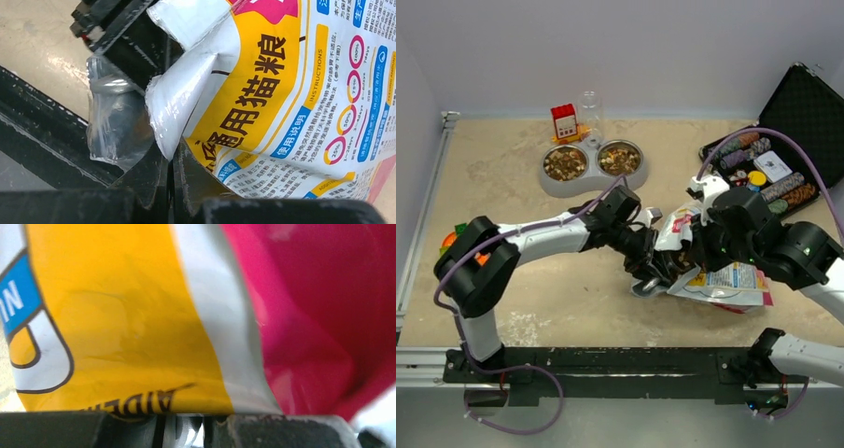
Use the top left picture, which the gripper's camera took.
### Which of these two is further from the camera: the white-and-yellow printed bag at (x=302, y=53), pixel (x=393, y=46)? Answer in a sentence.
Pixel (x=393, y=46) is the more distant one.

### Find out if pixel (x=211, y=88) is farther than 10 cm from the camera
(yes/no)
Yes

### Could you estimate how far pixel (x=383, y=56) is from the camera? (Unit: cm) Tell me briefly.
Somewhere near 19.8 cm.

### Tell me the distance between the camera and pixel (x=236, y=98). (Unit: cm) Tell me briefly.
Depth: 15.2 cm.

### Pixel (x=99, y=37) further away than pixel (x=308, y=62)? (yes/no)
Yes

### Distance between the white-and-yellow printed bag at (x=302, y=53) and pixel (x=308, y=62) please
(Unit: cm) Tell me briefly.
About 0.7 cm apart.

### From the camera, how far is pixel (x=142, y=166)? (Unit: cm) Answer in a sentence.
Its depth is about 10.1 cm.

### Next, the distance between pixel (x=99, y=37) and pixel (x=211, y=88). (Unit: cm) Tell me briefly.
About 10.0 cm, straight-line.

